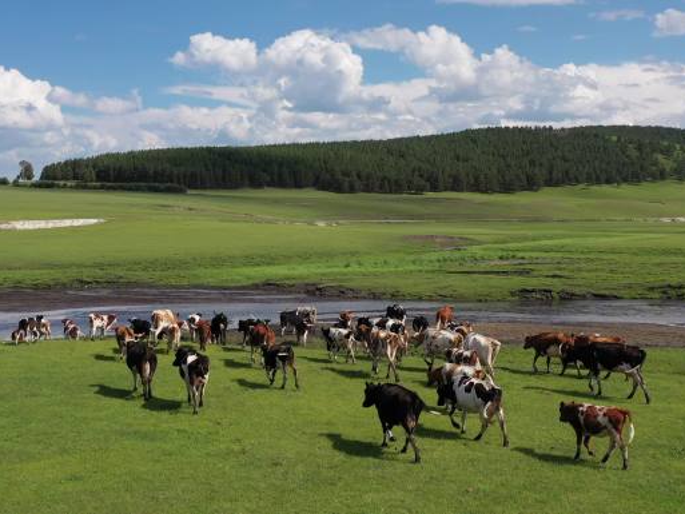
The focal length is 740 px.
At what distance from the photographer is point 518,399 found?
2186 cm

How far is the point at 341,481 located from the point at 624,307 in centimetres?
3681

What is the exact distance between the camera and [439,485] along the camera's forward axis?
48.8 ft

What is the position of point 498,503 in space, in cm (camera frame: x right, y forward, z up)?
(295, 1409, -466)

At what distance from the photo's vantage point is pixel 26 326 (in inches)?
1245

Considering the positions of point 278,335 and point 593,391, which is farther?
point 278,335

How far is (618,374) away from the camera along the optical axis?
2583 centimetres

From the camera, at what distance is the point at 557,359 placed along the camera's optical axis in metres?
29.6

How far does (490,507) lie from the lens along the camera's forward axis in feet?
45.5

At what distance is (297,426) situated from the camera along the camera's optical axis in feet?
61.0

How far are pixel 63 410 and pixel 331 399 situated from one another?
7.31m

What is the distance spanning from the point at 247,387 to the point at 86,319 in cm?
2270

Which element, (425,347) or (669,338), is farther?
(669,338)

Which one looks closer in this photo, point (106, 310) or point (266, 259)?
point (106, 310)

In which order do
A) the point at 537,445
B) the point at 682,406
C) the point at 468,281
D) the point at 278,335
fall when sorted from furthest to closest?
1. the point at 468,281
2. the point at 278,335
3. the point at 682,406
4. the point at 537,445

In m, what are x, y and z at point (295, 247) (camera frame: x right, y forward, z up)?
(-4.91, 77.78, 0.97)

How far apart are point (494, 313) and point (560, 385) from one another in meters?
21.0

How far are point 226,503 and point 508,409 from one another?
9768mm

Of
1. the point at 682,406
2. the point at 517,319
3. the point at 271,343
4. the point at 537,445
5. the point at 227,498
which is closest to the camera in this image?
the point at 227,498

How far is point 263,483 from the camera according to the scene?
1473 cm

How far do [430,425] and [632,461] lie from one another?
16.1 feet

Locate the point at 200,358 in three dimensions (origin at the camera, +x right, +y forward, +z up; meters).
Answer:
(-3.81, 19.90, -2.73)

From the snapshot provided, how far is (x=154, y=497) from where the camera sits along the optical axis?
13939 mm
